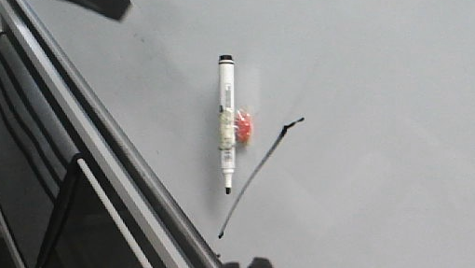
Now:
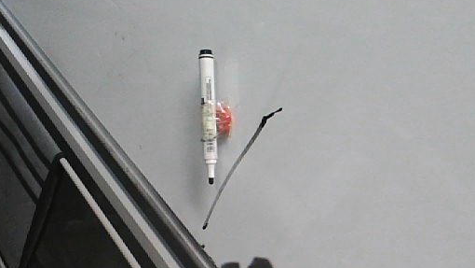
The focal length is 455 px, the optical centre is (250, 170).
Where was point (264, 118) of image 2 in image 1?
[284, 127]
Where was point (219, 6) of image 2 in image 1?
[240, 10]
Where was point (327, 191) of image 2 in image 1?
[348, 207]
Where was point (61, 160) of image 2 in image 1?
[79, 160]
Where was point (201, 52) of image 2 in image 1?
[221, 58]
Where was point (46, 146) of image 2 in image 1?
[64, 146]
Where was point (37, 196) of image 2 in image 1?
[55, 195]
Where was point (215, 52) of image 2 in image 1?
[236, 58]
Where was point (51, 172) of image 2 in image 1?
[69, 172]
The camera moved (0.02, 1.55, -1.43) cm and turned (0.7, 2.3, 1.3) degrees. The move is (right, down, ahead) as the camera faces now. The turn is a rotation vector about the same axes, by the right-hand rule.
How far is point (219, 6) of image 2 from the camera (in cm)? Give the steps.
Same point in image 1: (240, 10)
Lens distortion: small
Corrected for the turn = (240, 10) rotated by (-0.7, -2.3, -1.3) degrees = (218, 16)
Shift in y = 16 − 6 = 10 px
Pixels from centre = 16 − 170 = -154 px
Depth = (focal length × move down − pixels from centre × move ahead) / shift = (455 × 1.55 − (-154) × (-1.43)) / 10 = (705.25 − 220.22) / 10 = 485.03 / 10 = 48.5 cm
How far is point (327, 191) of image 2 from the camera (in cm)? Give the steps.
Same point in image 1: (348, 207)
Lens distortion: small
Corrected for the turn = (348, 207) rotated by (-0.7, -2.3, -1.3) degrees = (330, 210)
Shift in y = 210 − 191 = 19 px
Pixels from centre = 210 − 170 = 40 px
Depth = (focal length × move down − pixels from centre × move ahead) / shift = (455 × 1.55 − 40 × (-1.43)) / 19 = (705.25 − (-57.2)) / 19 = 762.45 / 19 = 40.1 cm
